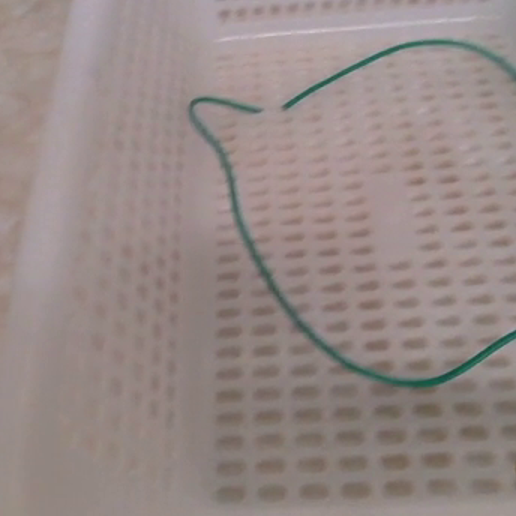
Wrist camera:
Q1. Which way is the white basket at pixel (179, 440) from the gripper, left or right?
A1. Left.

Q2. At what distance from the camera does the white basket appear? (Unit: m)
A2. 0.236 metres.

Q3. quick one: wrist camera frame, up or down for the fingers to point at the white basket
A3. Down.

